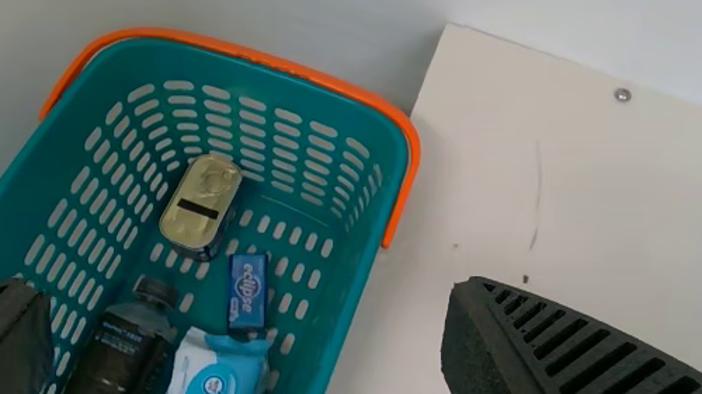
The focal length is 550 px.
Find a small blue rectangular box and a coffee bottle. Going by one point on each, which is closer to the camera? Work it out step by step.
Small blue rectangular box: pixel (246, 290), depth ≈ 53.2 cm
Coffee bottle: pixel (110, 382), depth ≈ 45.7 cm
Comparison: 45.7 < 53.2
Answer: coffee bottle
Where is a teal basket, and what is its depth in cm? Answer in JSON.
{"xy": [334, 340], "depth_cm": 33.7}
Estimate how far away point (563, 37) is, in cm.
47.6
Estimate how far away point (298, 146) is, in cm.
50.5
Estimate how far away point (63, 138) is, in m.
0.41
